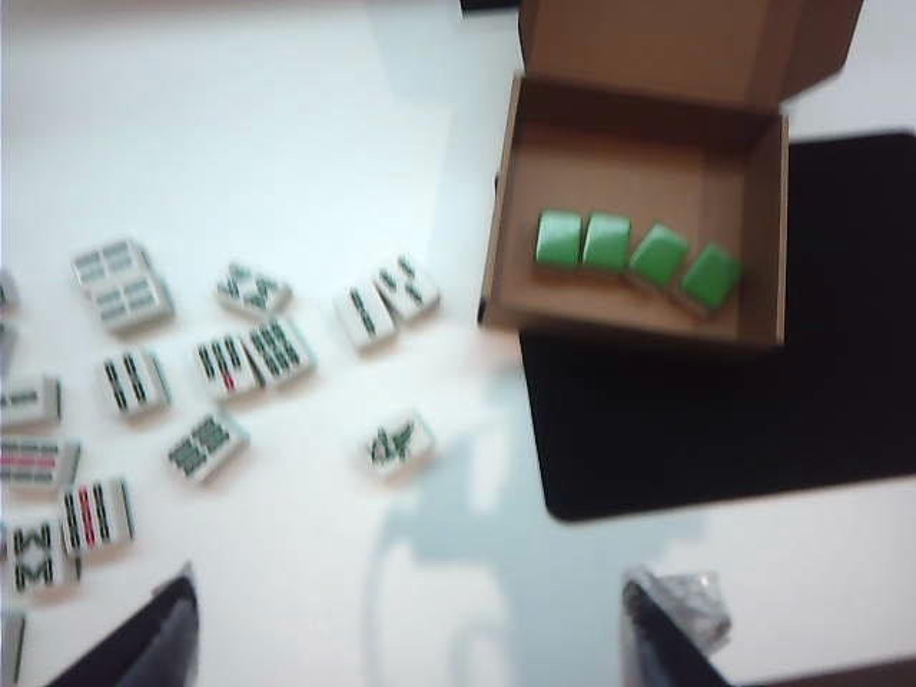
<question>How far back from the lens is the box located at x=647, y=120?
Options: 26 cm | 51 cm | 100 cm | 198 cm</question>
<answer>51 cm</answer>
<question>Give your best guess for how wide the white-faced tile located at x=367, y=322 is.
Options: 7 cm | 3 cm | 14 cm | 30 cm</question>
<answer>3 cm</answer>
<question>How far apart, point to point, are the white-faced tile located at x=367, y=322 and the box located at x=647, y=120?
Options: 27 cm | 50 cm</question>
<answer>27 cm</answer>
